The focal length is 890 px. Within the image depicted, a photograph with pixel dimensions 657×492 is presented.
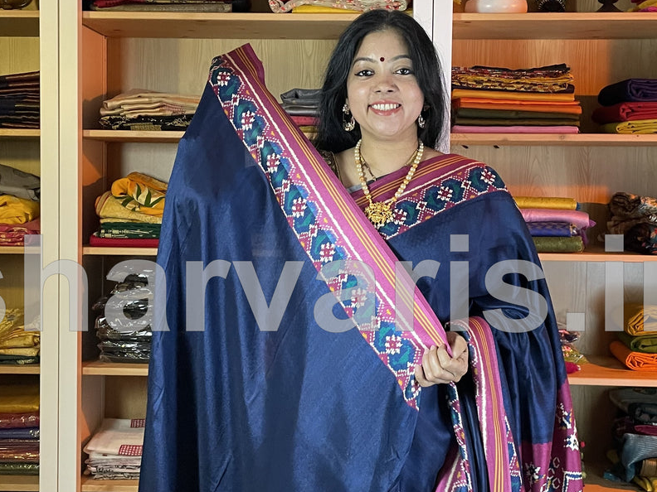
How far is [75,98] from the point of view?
2.49 meters

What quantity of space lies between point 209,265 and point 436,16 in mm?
1204

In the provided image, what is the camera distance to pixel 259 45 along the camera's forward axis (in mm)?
2888

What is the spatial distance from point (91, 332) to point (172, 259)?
4.14 ft

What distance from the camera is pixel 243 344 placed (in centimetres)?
154

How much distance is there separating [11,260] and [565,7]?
197 cm

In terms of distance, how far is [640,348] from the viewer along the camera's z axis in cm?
266

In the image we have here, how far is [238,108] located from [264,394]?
51 centimetres

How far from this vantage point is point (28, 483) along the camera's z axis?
2.64m

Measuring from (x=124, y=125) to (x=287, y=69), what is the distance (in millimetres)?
604

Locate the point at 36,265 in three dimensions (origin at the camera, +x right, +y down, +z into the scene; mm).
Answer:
(-931, 62, 2830)

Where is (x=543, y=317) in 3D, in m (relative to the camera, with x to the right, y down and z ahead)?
(0.39, 0.13, 1.61)

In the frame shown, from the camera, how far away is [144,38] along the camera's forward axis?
2897 millimetres

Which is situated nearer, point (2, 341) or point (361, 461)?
point (361, 461)

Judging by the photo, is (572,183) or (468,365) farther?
(572,183)

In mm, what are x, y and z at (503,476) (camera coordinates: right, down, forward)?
(293, 388, 1503)

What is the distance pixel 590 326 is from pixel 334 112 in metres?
1.59

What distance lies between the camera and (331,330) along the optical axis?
1506 mm

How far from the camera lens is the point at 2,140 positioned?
2.92m

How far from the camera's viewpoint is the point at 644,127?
255 centimetres

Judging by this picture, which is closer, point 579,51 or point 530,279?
point 530,279
